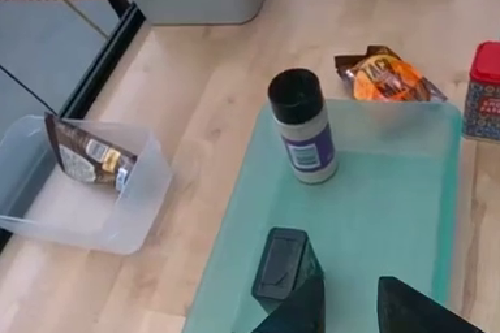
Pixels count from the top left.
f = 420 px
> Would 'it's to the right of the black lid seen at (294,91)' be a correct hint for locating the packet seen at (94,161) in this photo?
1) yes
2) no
2
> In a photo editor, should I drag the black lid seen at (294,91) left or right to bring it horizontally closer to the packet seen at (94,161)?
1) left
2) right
1
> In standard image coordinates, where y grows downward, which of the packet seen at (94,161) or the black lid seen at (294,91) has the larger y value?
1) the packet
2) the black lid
1
